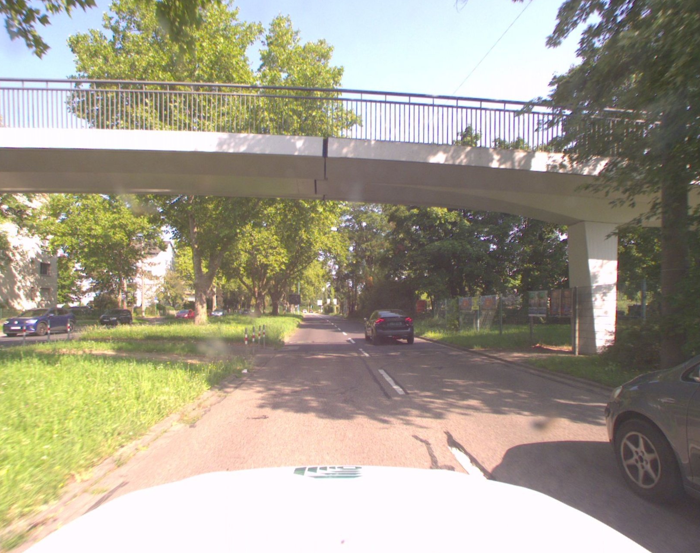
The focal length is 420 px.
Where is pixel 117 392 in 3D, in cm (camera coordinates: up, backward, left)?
(-167, -578, 340)

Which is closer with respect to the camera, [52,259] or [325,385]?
[325,385]

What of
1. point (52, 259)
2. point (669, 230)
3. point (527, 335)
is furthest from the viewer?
point (52, 259)

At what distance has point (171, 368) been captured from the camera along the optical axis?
791 centimetres

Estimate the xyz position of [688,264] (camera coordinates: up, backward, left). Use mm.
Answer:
(173, -8010, -6066)

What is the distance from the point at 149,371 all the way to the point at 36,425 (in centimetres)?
311

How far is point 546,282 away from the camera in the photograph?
89.5ft

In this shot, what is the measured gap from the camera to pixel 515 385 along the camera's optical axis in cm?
804

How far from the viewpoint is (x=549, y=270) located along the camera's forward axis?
90.6 feet

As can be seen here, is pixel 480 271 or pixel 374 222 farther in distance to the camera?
pixel 374 222

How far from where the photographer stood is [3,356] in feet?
27.7

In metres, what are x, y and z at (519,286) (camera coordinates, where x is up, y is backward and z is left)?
(-0.78, -29.37, -11.43)

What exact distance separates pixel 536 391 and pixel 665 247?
3.32m

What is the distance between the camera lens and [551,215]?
42.3ft

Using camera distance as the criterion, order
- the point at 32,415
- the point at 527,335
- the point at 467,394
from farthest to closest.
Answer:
the point at 527,335 > the point at 467,394 > the point at 32,415

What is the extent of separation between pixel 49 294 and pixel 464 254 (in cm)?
4522

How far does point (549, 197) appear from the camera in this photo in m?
12.4

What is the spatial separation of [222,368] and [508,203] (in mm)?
9088

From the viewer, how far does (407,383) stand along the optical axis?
8308 millimetres

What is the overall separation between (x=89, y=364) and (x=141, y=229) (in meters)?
34.6

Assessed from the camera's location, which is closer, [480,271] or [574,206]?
[574,206]

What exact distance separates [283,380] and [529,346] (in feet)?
30.4

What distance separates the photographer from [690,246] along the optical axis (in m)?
7.38
